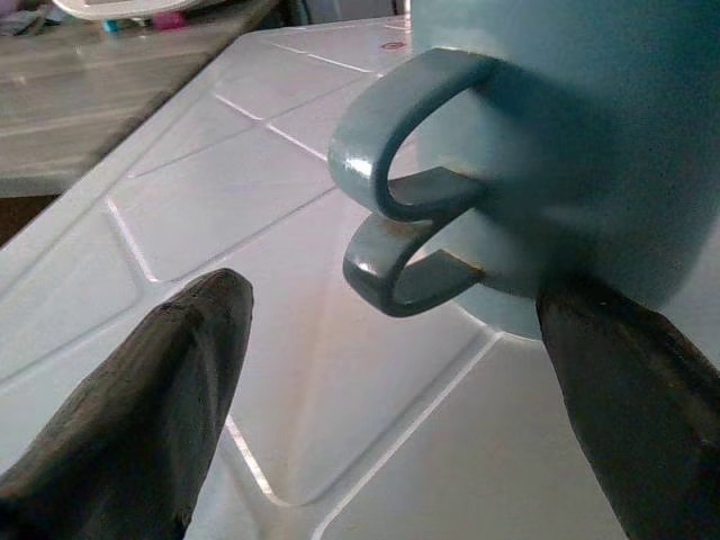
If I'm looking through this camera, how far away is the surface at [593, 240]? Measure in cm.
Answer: 8.4 cm
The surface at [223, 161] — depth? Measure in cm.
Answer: 24.4 cm
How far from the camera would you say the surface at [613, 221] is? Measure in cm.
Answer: 8.1 cm
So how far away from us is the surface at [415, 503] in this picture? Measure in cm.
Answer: 9.4 cm
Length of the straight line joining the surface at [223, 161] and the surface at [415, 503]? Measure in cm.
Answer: 20.1 cm
